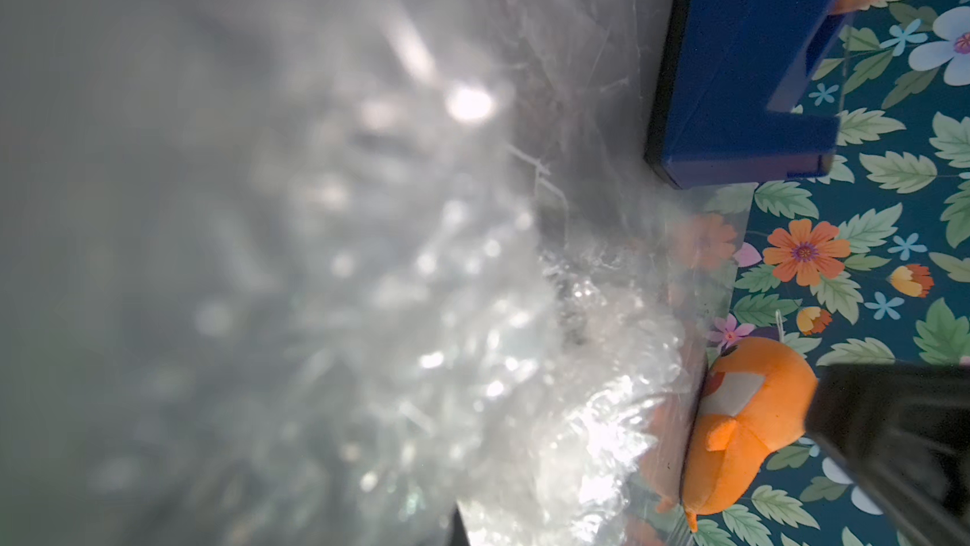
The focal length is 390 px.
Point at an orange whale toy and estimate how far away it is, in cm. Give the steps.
Position in the image: (761, 380)
Opposite edges: (726, 508), (772, 340)
Span in the image = √((772 − 726)² + (508 − 340)²) = 174 px
True span ≈ 18.8 cm
Depth = focal length × true span / span in the image = 390 × 18.8 / 174 = 42.1 cm
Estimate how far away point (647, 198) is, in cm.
20.2
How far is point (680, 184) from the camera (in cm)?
20.4
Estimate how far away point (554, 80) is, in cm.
11.9
